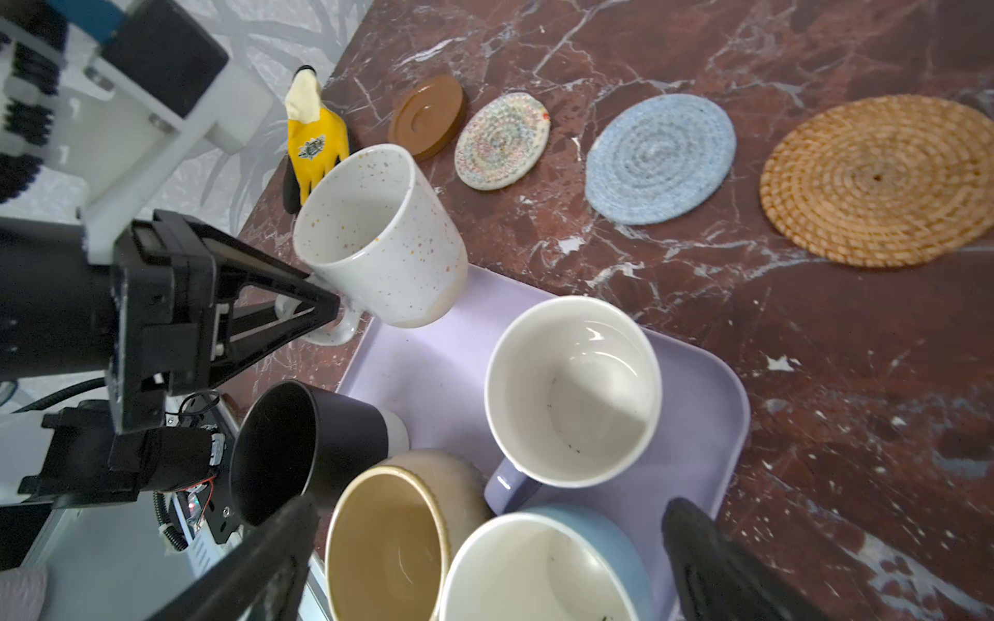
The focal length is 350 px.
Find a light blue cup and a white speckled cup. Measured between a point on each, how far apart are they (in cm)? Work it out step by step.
Light blue cup: pixel (546, 563), depth ~ 21.9 cm
White speckled cup: pixel (378, 240), depth ~ 19.3 cm
Difference across the image ~ 20.9 cm
Depth difference = 21.9 - 19.3 = 2.6 cm
Total distance = sqrt(difference across the image**2 + depth difference**2) = sqrt(20.9**2 + 2.6**2) = 21.1 cm
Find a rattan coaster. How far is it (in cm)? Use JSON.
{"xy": [878, 179], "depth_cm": 20.7}
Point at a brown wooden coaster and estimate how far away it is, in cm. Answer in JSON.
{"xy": [429, 115], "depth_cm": 42.4}
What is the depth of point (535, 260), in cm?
30.5
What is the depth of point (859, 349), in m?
0.19
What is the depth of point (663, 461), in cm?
21.6
